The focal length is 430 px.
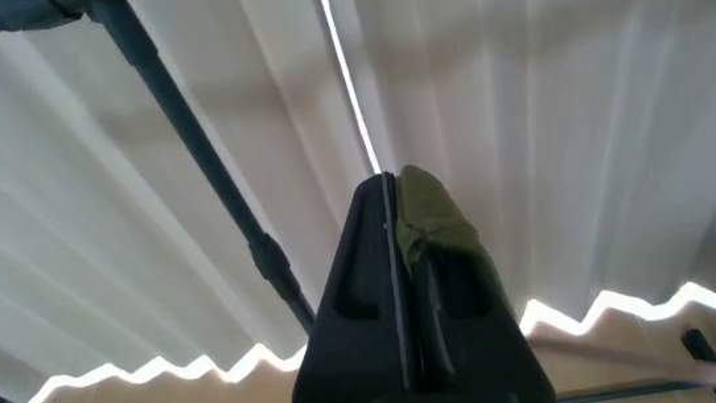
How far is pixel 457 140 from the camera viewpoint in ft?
2.40

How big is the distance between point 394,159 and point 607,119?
0.35m

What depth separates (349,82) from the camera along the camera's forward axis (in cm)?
61.9

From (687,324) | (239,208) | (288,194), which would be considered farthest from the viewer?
(687,324)

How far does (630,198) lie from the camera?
32.50 inches

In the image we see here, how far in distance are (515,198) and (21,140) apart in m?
0.88

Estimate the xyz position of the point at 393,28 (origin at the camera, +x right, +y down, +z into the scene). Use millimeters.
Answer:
(47, -235, 584)

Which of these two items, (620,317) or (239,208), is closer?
(239,208)

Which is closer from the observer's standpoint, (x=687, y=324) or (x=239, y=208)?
(x=239, y=208)

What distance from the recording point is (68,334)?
3.912ft

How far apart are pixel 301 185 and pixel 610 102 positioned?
528 mm

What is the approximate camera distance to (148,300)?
106.8 centimetres

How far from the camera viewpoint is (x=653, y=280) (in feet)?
3.31

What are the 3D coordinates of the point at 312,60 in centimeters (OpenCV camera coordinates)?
(-6.5, -19.8, 60.2)

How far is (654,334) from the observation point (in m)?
1.06

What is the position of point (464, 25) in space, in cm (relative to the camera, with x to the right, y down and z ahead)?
(14.2, -23.7, 57.6)

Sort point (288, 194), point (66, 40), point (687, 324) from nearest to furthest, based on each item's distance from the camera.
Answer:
point (66, 40) → point (288, 194) → point (687, 324)

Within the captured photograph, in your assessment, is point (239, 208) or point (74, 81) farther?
point (74, 81)

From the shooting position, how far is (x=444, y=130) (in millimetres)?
719

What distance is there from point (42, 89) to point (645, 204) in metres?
1.07

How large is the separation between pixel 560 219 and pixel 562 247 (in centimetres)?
9.5

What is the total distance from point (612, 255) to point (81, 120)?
3.545 ft

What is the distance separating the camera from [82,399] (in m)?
1.37
